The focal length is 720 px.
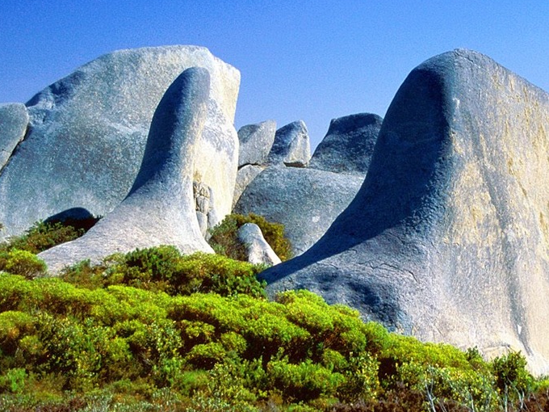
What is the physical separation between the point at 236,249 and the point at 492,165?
7.02 metres

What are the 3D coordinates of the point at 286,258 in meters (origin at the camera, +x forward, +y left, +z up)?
(19.11, -0.32, -1.38)

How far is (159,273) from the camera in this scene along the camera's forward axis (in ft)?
36.8

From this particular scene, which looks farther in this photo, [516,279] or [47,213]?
[47,213]

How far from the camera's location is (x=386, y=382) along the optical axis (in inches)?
281

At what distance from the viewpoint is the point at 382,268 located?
9493 mm

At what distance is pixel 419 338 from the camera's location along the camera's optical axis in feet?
29.3

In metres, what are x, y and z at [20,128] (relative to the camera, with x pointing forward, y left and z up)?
(17.99, 6.23, 1.92)

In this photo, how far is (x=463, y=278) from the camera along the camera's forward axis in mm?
9913

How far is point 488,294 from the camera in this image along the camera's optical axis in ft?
33.5

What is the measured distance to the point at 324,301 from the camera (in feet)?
29.9

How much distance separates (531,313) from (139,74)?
1333 cm

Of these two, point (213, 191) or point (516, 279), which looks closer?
point (516, 279)

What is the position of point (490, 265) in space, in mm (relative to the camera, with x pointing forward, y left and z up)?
(10394, -3162, -868)

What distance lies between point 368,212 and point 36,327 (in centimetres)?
478

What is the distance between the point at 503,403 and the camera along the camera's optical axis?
5.52 m

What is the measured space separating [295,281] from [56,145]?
34.6 feet

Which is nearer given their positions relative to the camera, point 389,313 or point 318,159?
point 389,313

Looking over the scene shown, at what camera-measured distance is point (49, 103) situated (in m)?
19.2

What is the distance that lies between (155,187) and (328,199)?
6.68m

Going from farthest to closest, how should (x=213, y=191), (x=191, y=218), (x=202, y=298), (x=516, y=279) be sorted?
(x=213, y=191) → (x=191, y=218) → (x=516, y=279) → (x=202, y=298)

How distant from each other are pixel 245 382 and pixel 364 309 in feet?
8.07

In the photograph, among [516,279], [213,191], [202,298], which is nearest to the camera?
[202,298]
